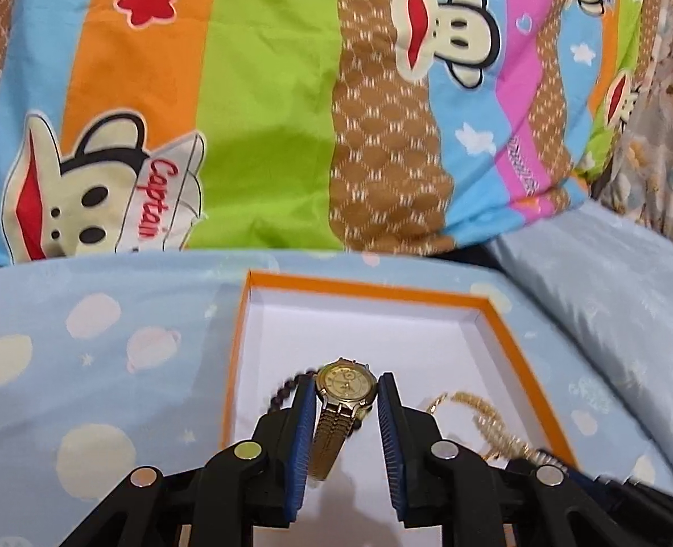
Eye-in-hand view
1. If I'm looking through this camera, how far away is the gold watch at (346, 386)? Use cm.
11.8 cm
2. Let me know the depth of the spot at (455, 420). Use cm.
21.2 cm
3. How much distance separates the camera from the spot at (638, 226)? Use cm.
69.7 cm
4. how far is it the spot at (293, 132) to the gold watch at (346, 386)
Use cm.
28.2 cm
